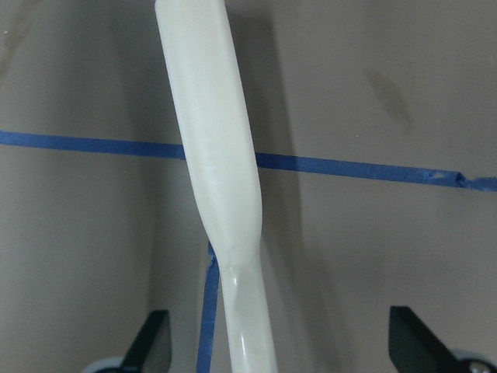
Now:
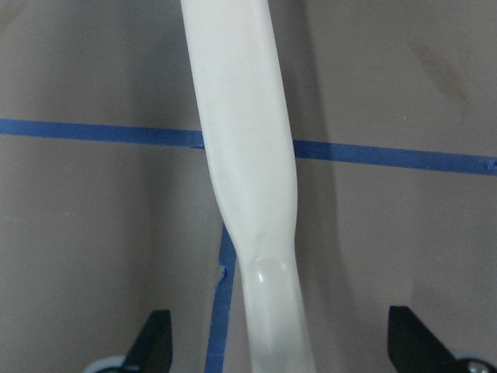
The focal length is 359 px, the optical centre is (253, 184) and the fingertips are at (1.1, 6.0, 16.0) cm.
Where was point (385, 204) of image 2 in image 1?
[341, 208]
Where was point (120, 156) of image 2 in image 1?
[123, 166]
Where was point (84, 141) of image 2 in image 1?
[92, 153]
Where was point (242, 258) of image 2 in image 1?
[221, 265]
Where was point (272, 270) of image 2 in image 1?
[244, 276]
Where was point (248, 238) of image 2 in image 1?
[224, 249]
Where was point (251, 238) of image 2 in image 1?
[226, 249]
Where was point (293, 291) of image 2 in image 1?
[260, 295]
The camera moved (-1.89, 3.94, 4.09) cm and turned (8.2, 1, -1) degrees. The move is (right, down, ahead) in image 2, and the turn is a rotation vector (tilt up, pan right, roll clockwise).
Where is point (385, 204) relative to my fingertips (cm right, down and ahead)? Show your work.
Same point in image 1: (341, 208)
Lens distortion: small
Corrected for the turn = (341, 208) rotated by (-8.2, -1, 1) degrees = (335, 262)
Parallax in y = 262 - 204 = 58 px
Pixels from centre = 262 - 184 = 78 px
Depth = (focal length * move down - pixels from centre * move ahead) / parallax = (359 * 3.94 - 78 * 4.09) / 58 = (1414.46 - 319.02) / 58 = 1095.44 / 58 = 18.9 cm
Right of the camera = (x - centre x) * depth / focal length = (385 - 253) * 18.9 / 359 = 6.9 cm
Down from the camera = (y - centre y) * depth / focal length = (204 - 184) * 18.9 / 359 = 1.1 cm
Offset = (right, down, depth) - fingertips = (6.9, 1.1, 18.9) - (1.1, 6.0, 16.0) = (5.8, -4.9, 2.9) cm
Is that point where the fingertips would close? no
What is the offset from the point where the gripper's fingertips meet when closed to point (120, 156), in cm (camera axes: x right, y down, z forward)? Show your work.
Same point in image 1: (123, 166)
Lens distortion: small
Corrected for the turn = (123, 166) rotated by (-8.2, -1, 1) degrees = (115, 215)
Parallax in y = 215 - 156 = 59 px
Pixels from centre = 215 - 184 = 31 px
Depth = (focal length * move down - pixels from centre * move ahead) / parallax = (359 * 3.94 - 31 * 4.09) / 59 = (1414.46 - 126.79) / 59 = 1287.67 / 59 = 21.8 cm
Right of the camera = (x - centre x) * depth / focal length = (120 - 253) * 21.8 / 359 = -8.1 cm
Down from the camera = (y - centre y) * depth / focal length = (156 - 184) * 21.8 / 359 = -1.7 cm
Offset = (right, down, depth) - fingertips = (-8.1, -1.7, 21.8) - (1.1, 6.0, 16.0) = (-9.2, -7.7, 5.8) cm
Is that point where the fingertips would close? no
